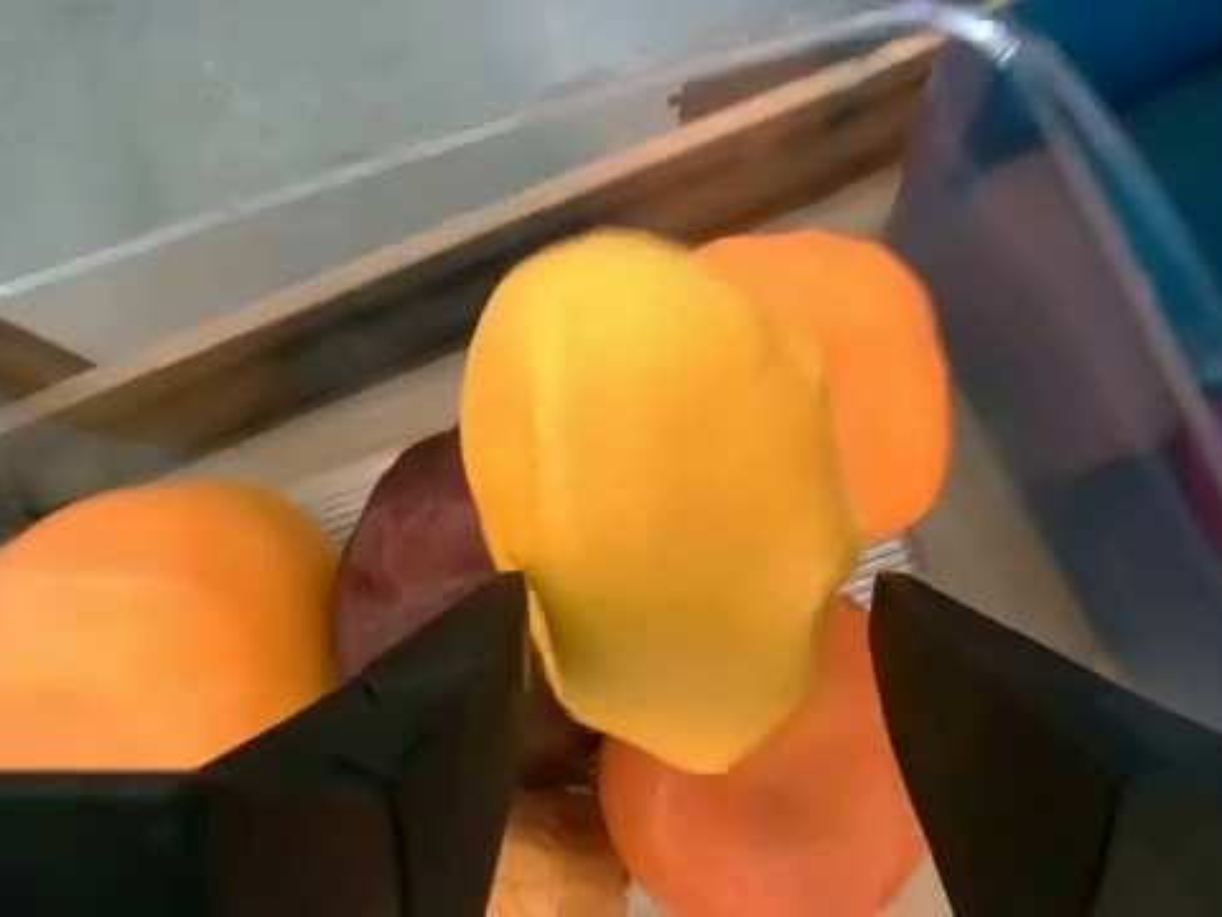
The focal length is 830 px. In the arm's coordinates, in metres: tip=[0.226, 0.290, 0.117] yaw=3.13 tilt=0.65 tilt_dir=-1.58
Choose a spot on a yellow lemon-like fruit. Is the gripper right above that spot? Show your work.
Yellow lemon-like fruit: pixel (658, 497)
Where the gripper would land: (689, 611)
Gap right in the image ≈ -0.004 m
Gap up in the image ≈ 0.013 m
Image right, in the arm's axes = (cos(yaw), sin(yaw)) = (cos(3.13), sin(3.13)) = (-1.000, 0.012)
Image up, in the arm's axes = (-sin(yaw), cos(yaw)) = (-0.012, -1.000)
Move = gap right × image right + gap up × image up = -0.004 × (-1.000, 0.012) + 0.013 × (-0.012, -1.000) = (0.004, -0.013) m
Goal = tip + move = (0.226, 0.290) + (0.004, -0.013) = (0.230, 0.277) m
Length of the move = √(0.004² + (-0.013)²) = 0.014 m
Lined up (within 0.02 m)? 0.014 < 0.02, so yes
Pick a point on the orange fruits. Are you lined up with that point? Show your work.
Orange fruits: pixel (136, 625)
Where the gripper would land: (689, 611)
Gap right in the image ≈ -0.097 m
Gap up in the image ≈ 0.003 m
Image right, in the arm's axes = (cos(yaw), sin(yaw)) = (cos(3.13), sin(3.13)) = (-1.000, 0.012)
Image up, in the arm's axes = (-sin(yaw), cos(yaw)) = (-0.012, -1.000)
Move = gap right × image right + gap up × image up = -0.097 × (-1.000, 0.012) + 0.003 × (-0.012, -1.000) = (0.097, -0.004) m
Goal = tip + move = (0.226, 0.290) + (0.097, -0.004) = (0.323, 0.286) m
Length of the move = √(0.097² + (-0.004)²) = 0.097 m
Lined up (within 0.02 m)? 0.097 ≥ 0.02, so no
